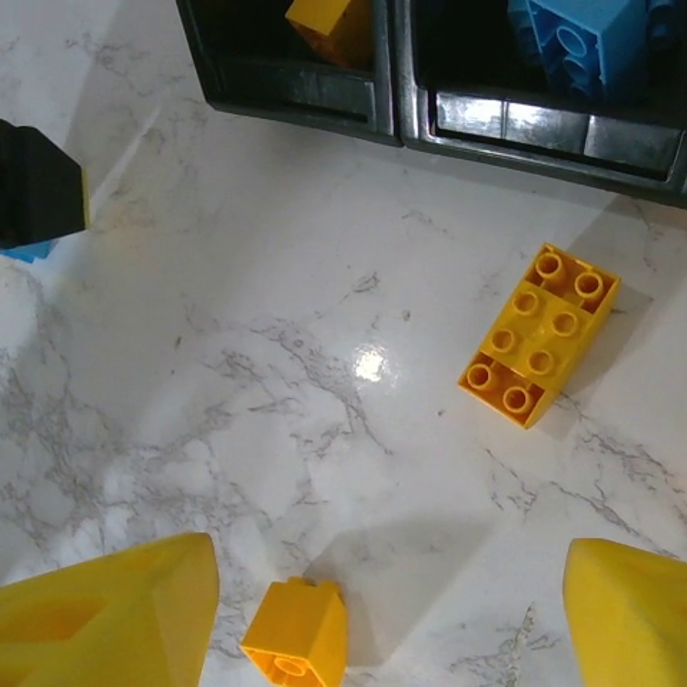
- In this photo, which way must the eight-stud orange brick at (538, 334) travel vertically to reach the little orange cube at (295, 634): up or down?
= down
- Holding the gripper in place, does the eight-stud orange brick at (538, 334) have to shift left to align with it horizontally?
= Yes
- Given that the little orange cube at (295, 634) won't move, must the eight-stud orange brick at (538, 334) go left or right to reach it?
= left
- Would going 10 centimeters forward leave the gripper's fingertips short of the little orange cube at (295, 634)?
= No
